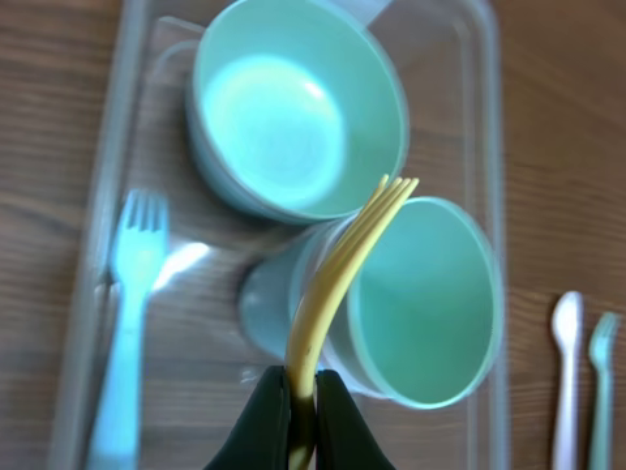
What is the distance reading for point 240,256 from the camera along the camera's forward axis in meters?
0.251

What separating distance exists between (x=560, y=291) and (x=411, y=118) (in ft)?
0.710

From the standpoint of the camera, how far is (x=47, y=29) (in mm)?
220

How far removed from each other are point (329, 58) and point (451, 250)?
5.50 inches

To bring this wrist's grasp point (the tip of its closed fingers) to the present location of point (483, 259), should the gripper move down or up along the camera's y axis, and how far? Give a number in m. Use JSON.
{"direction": "up", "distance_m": 0.024}

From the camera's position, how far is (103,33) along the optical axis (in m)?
0.233

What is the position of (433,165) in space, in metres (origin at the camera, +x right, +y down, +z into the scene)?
(0.096, -0.056, 0.339)

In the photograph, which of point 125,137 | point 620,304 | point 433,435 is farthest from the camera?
point 620,304

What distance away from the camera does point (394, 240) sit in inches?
7.51

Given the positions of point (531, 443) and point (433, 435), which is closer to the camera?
point (433, 435)

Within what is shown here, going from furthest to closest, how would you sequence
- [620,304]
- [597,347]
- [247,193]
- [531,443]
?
1. [620,304]
2. [597,347]
3. [531,443]
4. [247,193]

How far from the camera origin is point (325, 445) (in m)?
0.062

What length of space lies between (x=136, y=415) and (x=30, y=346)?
0.060m

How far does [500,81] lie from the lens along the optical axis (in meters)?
0.398

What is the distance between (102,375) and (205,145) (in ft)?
0.409

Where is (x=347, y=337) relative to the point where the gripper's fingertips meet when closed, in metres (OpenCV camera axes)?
(0.013, -0.001, 0.040)

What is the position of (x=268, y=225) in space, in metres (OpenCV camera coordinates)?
(-0.028, -0.006, 0.262)

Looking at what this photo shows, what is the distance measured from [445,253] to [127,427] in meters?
0.172

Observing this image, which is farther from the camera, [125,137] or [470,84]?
[470,84]

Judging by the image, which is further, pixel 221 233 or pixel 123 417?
pixel 221 233

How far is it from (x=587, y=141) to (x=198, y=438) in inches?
18.57

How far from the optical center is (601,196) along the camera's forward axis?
451mm

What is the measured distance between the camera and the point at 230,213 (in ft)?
0.827

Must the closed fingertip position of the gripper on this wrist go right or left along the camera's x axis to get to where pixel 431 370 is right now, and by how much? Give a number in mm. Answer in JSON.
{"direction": "right", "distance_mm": 51}

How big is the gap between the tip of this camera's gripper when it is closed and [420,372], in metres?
0.097

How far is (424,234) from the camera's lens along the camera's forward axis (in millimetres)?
179

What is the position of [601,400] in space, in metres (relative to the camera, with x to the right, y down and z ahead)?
(0.265, 0.151, 0.387)
